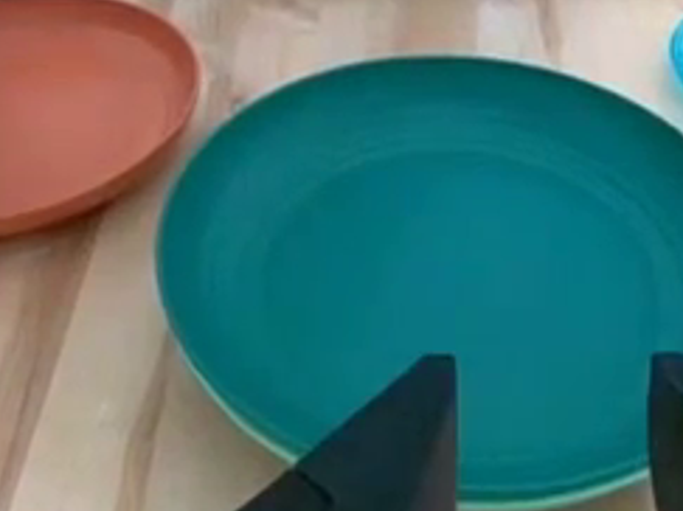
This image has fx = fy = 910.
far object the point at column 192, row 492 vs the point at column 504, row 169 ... the point at column 504, row 169
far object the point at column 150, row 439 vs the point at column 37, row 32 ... the point at column 37, row 32
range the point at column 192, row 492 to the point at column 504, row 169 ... 20.6 cm
